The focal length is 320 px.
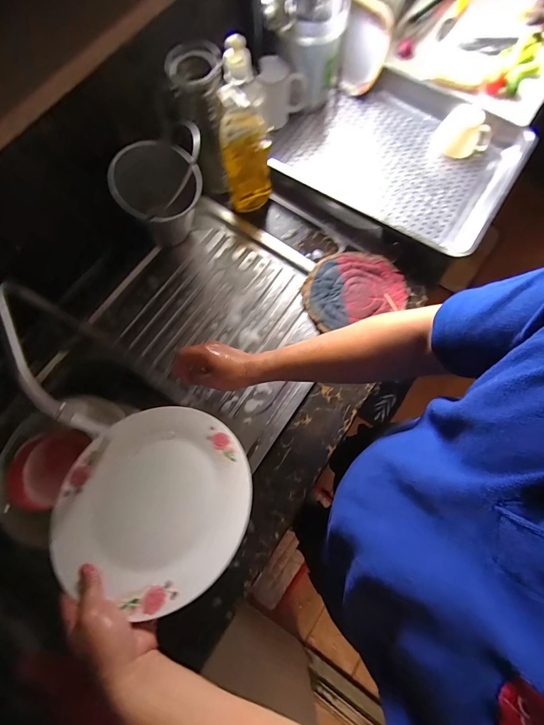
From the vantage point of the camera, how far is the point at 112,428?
1.495ft

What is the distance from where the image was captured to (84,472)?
0.427 meters

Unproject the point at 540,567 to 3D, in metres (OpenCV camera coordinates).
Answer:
(0.127, 0.097, 0.150)

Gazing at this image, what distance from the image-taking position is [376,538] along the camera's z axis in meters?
0.275

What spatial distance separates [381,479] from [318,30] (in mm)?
777

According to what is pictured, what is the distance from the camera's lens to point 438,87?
726mm

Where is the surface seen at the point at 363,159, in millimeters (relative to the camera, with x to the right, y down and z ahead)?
(198, -438, 683)

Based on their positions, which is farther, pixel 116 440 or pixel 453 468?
pixel 116 440

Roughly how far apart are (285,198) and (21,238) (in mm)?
514

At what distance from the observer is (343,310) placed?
60.6 centimetres

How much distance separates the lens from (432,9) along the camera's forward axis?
801 millimetres

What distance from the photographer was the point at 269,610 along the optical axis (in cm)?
119.0

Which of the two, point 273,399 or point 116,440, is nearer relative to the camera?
point 116,440

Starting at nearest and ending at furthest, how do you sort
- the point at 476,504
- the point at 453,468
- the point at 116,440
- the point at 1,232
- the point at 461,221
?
1. the point at 476,504
2. the point at 453,468
3. the point at 116,440
4. the point at 1,232
5. the point at 461,221

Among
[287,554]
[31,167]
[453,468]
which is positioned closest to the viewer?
[453,468]

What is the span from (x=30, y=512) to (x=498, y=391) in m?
0.574

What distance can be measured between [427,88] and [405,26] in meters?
0.183

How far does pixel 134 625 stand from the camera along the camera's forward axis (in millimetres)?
331

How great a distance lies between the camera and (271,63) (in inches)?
24.97

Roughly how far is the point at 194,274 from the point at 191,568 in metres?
0.488

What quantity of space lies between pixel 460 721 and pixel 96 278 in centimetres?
71.1

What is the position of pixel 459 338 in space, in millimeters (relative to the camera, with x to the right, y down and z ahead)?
(189, -24, 319)
